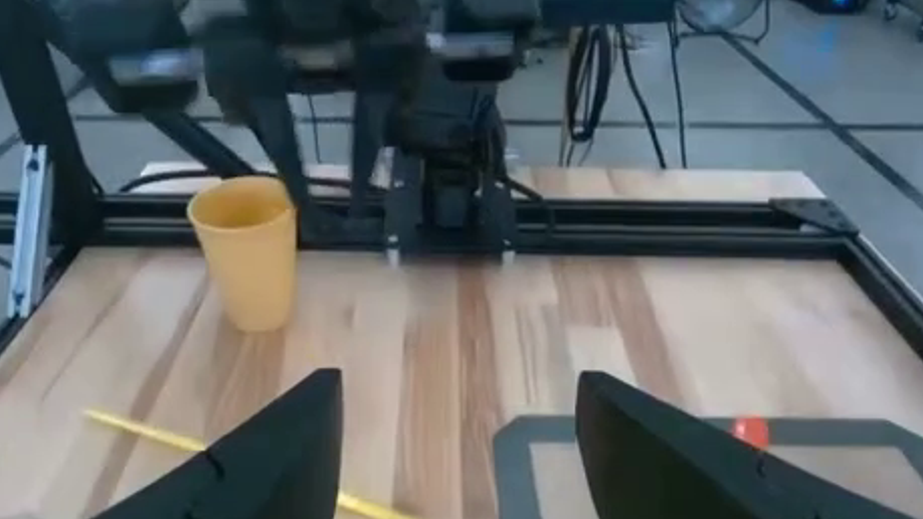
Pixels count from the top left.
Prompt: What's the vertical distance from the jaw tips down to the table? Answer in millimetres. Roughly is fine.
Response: 271

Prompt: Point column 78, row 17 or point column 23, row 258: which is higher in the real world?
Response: point column 78, row 17

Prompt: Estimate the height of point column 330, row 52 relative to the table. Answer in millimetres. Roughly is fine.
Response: 268

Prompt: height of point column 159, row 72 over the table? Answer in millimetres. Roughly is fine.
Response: 259

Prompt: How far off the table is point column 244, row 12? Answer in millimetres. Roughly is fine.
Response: 283

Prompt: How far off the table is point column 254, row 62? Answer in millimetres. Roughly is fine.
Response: 268

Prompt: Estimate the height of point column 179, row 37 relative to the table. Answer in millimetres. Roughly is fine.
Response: 274

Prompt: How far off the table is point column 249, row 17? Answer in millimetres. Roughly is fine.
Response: 282

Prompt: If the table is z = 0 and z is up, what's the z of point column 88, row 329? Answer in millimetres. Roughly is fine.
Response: 0

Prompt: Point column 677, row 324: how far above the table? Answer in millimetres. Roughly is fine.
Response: 0

